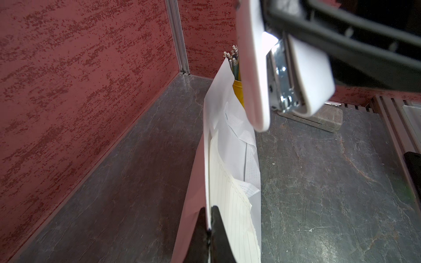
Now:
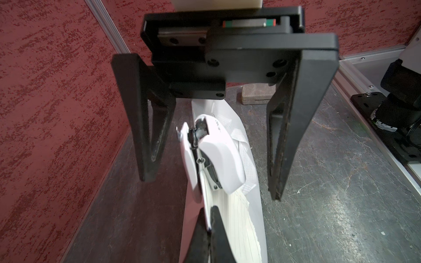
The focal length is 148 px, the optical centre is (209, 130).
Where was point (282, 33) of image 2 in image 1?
moved
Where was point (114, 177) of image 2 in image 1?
[132, 138]
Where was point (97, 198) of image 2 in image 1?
[112, 151]
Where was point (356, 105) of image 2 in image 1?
[409, 165]
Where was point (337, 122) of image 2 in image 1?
[379, 174]
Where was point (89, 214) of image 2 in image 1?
[101, 164]
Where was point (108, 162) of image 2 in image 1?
[129, 121]
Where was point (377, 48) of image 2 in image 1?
out of view
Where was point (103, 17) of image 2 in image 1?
out of view
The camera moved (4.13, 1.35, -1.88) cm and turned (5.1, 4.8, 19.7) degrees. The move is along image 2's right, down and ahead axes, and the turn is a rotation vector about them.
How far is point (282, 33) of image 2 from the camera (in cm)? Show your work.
Same point in image 1: it moved, so can't triangulate
Estimated depth ~ 8.0 cm
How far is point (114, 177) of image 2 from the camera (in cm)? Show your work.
Same point in image 1: (132, 138)
Lens distortion: small
Corrected for the turn = (132, 138) rotated by (-5.1, -4.8, -19.7) degrees = (124, 181)
Shift in x = 124 - 114 = 10 px
Pixels from centre = 124 - 209 = -85 px
Depth = (focal length * move right - pixels from centre * move ahead) / shift = (148 * 4.13 - (-85) * (-1.88)) / 10 = (611.24 - 159.8) / 10 = 451.44 / 10 = 45.1 cm
